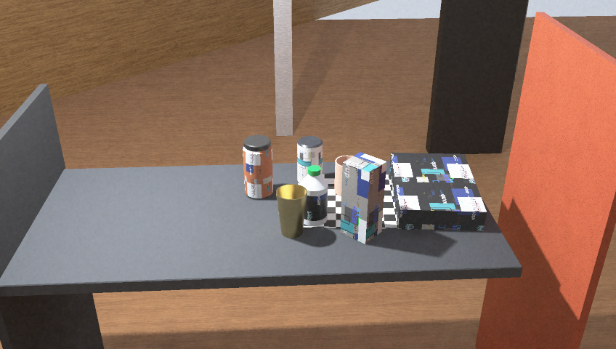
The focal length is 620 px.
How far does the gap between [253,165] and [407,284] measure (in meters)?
1.16

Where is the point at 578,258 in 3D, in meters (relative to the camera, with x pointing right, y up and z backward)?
(0.617, -0.191, -1.411)

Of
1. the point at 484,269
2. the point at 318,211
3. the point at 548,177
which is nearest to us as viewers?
the point at 484,269

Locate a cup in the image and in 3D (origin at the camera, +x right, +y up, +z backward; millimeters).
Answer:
(291, 209), at (-37, -77, -1386)

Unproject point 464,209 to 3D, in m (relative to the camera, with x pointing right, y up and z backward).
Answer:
(0.365, -0.081, -1.445)

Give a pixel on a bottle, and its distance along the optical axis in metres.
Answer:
[315, 197], 1.439 metres

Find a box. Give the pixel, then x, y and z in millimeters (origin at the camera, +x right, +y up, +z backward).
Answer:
(362, 197), at (121, -50, -1363)

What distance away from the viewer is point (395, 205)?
5.080ft

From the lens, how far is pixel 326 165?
5.729 ft

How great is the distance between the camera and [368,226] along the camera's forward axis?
55.04 inches

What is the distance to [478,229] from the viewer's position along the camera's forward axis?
4.791 feet

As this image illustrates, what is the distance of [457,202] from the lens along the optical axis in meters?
1.47

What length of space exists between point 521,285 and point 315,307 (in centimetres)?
85.1

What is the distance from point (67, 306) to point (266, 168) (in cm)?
70.4

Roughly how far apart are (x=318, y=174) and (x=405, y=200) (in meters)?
0.22

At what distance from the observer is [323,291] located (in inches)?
95.39

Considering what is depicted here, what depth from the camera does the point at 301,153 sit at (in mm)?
1597

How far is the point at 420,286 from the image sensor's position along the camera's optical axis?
96.37 inches

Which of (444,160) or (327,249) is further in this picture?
(444,160)

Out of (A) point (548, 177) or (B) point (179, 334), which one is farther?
(B) point (179, 334)
